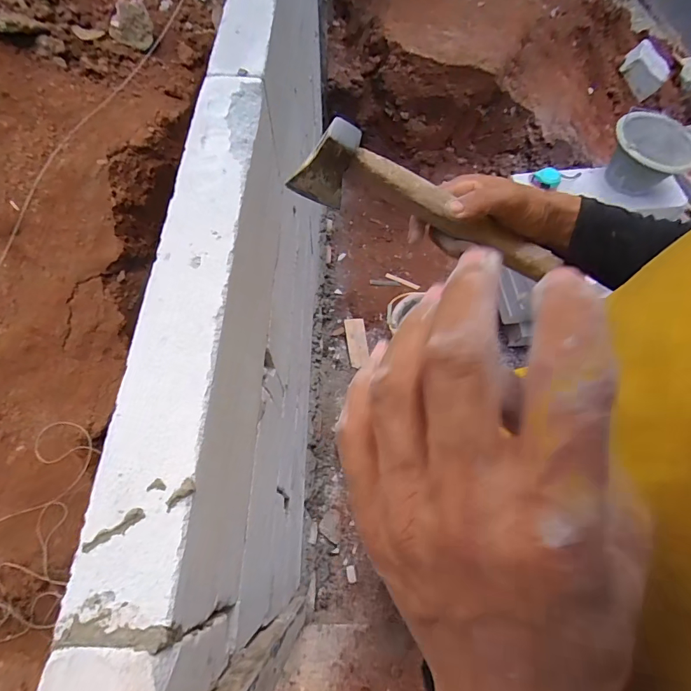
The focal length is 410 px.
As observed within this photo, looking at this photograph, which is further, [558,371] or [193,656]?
[193,656]

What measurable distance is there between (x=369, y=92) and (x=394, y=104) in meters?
0.118

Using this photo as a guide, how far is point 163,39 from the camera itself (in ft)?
4.017

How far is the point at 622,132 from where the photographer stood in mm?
1379

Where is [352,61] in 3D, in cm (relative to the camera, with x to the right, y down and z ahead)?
(3.1, -123.5, 177.1)

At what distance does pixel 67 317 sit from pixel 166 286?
77.2 centimetres

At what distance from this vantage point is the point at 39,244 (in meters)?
0.996

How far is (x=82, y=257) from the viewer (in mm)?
986

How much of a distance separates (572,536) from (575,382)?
38 mm

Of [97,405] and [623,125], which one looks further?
[623,125]

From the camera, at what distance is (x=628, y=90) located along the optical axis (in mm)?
2158

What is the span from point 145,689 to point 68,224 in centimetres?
103.8

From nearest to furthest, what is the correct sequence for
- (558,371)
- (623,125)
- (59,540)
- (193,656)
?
(558,371) < (193,656) < (59,540) < (623,125)

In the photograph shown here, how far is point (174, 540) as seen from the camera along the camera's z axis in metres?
0.296

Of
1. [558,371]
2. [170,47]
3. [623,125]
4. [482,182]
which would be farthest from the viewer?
[623,125]

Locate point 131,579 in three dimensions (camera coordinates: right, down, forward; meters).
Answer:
(-0.147, 0.161, 0.287)

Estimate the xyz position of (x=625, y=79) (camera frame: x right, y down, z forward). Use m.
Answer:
(1.483, -1.405, 2.116)

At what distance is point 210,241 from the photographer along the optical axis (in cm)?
41.4

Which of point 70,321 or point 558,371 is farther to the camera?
point 70,321

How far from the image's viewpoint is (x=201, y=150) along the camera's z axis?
0.470 metres

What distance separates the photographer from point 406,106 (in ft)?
5.512

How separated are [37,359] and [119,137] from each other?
1.849 feet

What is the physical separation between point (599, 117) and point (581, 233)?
2.154 m
